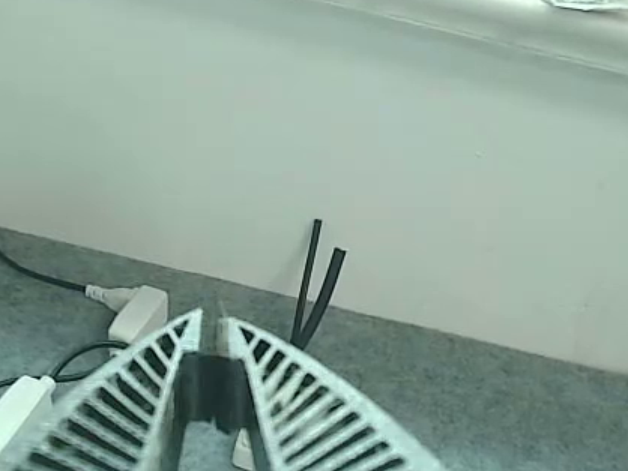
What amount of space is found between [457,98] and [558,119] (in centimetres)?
6.1

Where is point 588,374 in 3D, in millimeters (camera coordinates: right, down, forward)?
(206, 104, 532)

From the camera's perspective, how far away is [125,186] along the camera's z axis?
48.3cm

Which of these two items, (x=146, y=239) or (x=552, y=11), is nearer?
(x=552, y=11)

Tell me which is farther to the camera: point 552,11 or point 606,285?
point 606,285

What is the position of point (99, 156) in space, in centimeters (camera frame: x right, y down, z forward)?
(-15.1, -5.6, 46.9)

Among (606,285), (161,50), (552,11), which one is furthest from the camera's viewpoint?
(606,285)

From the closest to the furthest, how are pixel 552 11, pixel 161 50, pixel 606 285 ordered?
pixel 552 11
pixel 161 50
pixel 606 285

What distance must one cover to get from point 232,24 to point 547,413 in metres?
0.34

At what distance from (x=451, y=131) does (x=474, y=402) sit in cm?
19.3

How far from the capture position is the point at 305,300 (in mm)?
508

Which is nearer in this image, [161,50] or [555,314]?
[161,50]

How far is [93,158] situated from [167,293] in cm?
11.4

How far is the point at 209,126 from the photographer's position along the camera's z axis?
0.44 meters

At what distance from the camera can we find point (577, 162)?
0.43 m

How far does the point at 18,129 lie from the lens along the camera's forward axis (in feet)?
1.52

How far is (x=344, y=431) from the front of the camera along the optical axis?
99mm

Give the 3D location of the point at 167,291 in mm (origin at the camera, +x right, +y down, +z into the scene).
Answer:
(-110, 42, 506)

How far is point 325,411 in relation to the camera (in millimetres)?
103

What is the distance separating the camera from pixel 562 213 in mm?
455

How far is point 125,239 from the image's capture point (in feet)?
1.69

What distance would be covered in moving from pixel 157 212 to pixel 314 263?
12.3 centimetres

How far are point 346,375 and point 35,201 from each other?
0.26 m
